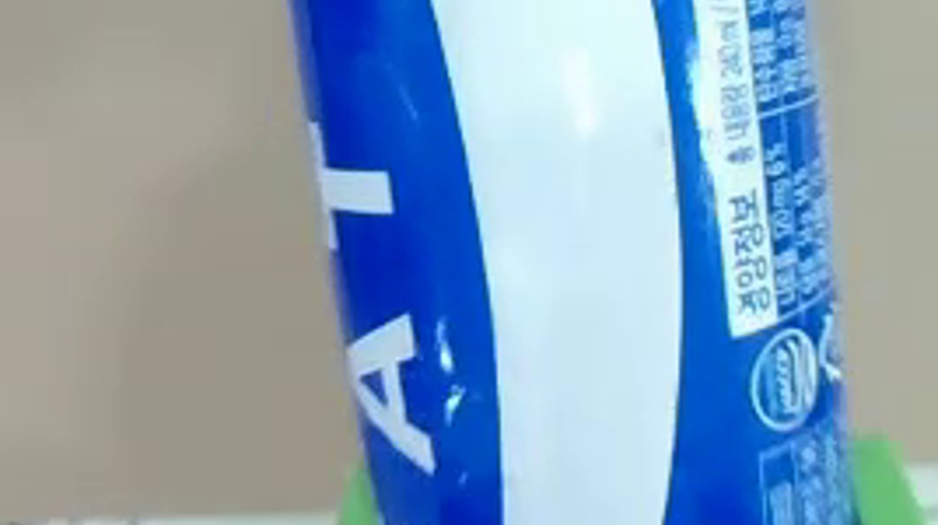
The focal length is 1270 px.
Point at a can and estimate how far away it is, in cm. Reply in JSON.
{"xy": [558, 64], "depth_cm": 10.0}
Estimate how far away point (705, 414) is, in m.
0.106
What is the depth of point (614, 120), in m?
0.101
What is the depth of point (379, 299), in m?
0.111
